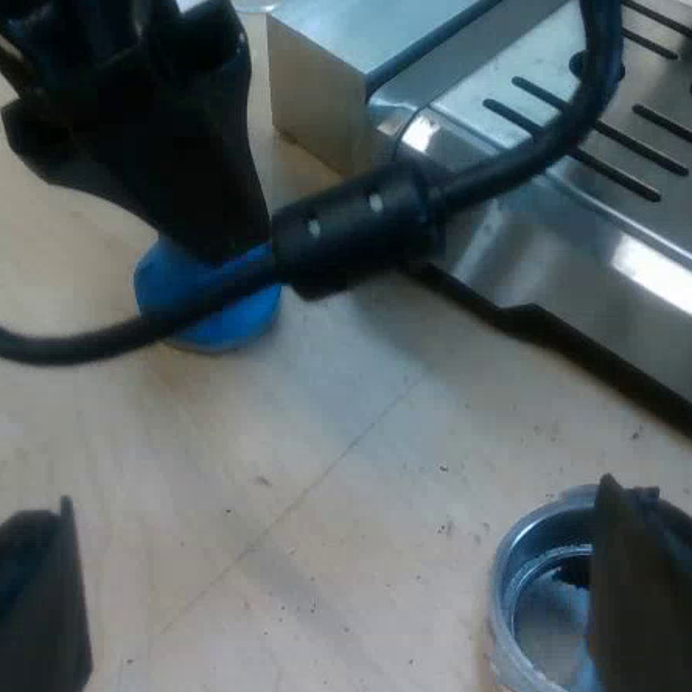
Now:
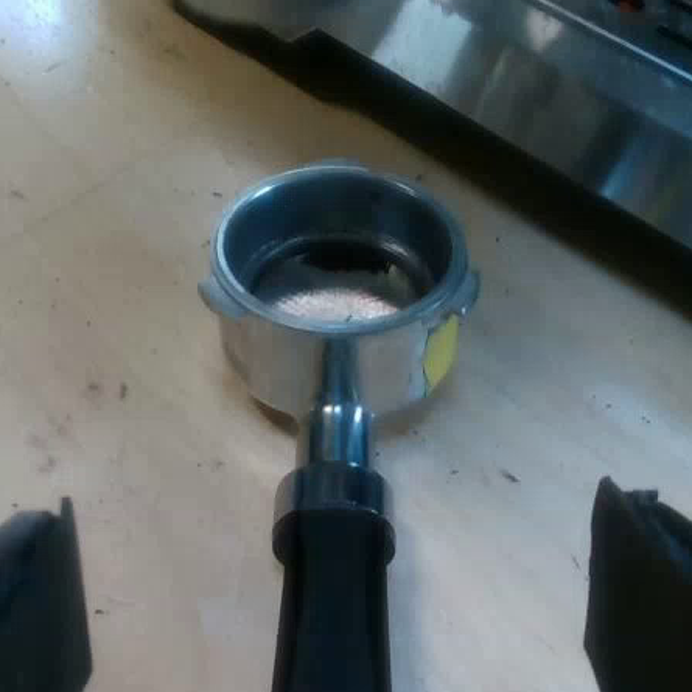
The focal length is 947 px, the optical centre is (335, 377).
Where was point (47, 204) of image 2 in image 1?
[291, 491]
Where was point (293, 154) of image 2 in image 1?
[510, 417]
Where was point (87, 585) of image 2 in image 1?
out of view
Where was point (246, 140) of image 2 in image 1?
[464, 404]
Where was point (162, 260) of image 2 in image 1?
[405, 552]
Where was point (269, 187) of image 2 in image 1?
[528, 526]
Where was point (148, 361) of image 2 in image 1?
[408, 674]
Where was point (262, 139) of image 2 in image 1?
[478, 401]
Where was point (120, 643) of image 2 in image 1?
out of view
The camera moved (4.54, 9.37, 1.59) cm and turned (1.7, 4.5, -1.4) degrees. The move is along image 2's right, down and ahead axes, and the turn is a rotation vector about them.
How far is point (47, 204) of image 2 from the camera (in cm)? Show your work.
Same point in image 1: (291, 491)
Lens distortion: small
Corrected for the turn = (291, 491) rotated by (-1.7, -4.5, 1.4) degrees = (213, 518)
Shift in y = 518 - 204 = 314 px
Pixels from centre = 518 - 377 = 141 px
Depth = (focal length * move down - pixels from centre * move ahead) / shift = (947 * 9.37 - 141 * 1.59) / 314 = (8873.39 - 224.19) / 314 = 8649.2 / 314 = 27.5 cm
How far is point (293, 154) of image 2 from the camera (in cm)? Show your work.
Same point in image 1: (510, 417)
Lens distortion: small
Corrected for the turn = (510, 417) rotated by (-1.7, -4.5, 1.4) degrees = (433, 448)
Shift in y = 448 - 154 = 294 px
Pixels from centre = 448 - 377 = 71 px
Depth = (focal length * move down - pixels from centre * move ahead) / shift = (947 * 9.37 - 71 * 1.59) / 294 = (8873.39 - 112.89) / 294 = 8760.5 / 294 = 29.8 cm
